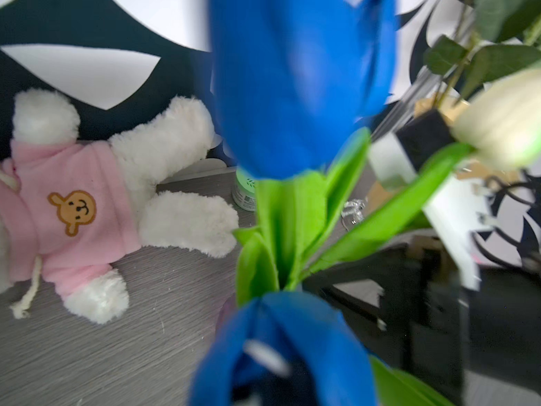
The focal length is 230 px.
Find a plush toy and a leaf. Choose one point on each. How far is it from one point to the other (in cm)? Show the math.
Plush toy: pixel (50, 213), depth ≈ 20.9 cm
Leaf: pixel (447, 53), depth ≈ 22.0 cm
Offset across the image ≈ 39.3 cm
Depth offset = 22.0 - 20.9 = 1.1 cm
Total distance = sqrt(offset across the image^2 + depth offset^2) = sqrt(39.3^2 + 1.1^2) = 39.3 cm
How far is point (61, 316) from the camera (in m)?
0.24
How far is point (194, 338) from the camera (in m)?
0.27
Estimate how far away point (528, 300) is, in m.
0.10
